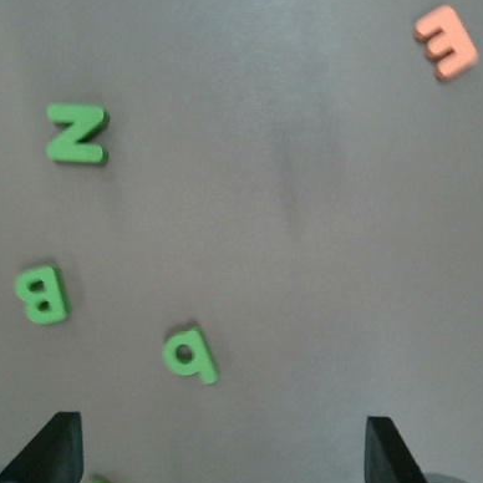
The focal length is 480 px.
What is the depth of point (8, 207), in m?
0.275
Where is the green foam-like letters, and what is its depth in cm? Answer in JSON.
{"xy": [188, 354], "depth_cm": 27.9}
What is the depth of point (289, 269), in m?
0.271
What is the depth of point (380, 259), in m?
0.268
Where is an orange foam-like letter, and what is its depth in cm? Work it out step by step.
Position in the image: (446, 42)
Edges: (429, 13), (462, 71)
Size in pixels = sqrt((462 - 429)**2 + (71 - 13)**2) = 67 px
Real size ~ 3.4 cm
Depth = focal length * real size / size in pixels = 480 * 3.4 / 67 = 24.4 cm
